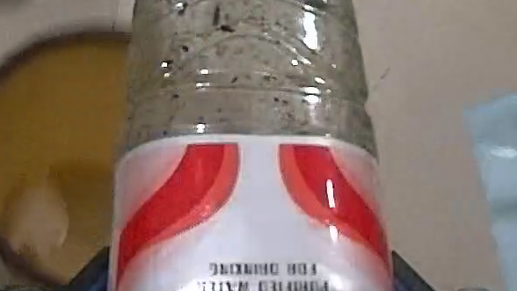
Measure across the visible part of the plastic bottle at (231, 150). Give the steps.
True size ≈ 5.0 cm
Edge pixels: (124, 151), (374, 150)
Apparent size = √((374 - 124)² + (151 - 150)²) = 250 px
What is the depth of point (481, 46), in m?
1.09
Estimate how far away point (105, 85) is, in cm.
62.2
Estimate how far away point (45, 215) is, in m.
0.71
